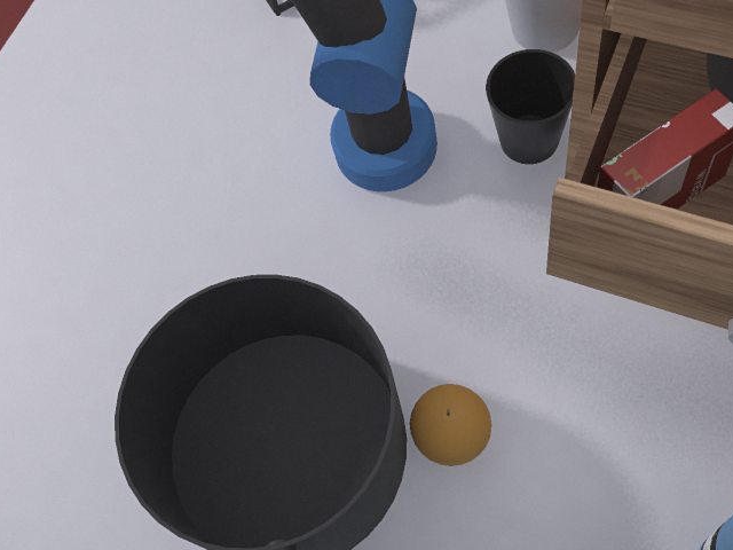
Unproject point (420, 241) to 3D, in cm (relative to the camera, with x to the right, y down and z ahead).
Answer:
(4.7, -2.9, 83.8)

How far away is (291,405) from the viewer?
788 millimetres

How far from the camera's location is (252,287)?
727 mm

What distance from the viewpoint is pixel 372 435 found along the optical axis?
76.8 centimetres

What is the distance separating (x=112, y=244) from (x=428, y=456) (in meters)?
0.355

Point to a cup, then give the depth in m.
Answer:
(530, 99), 0.852 m

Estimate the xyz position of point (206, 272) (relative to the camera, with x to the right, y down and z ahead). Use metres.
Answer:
(-0.141, -0.003, 0.853)

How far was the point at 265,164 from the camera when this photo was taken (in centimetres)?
89.1

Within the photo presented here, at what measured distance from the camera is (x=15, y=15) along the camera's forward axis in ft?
7.196

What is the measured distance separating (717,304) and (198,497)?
0.417 meters

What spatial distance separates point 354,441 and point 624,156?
31.4 cm

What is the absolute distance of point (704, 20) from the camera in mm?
536

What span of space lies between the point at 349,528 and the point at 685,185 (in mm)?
324

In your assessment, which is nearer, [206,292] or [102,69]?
[206,292]

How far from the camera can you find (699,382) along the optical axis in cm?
75.6

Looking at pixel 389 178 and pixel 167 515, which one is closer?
pixel 167 515

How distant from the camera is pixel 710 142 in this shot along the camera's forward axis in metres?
0.596

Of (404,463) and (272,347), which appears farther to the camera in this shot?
(272,347)

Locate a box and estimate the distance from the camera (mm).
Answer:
[678,155], 595 mm

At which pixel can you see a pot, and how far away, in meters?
(262, 419), 0.786 meters
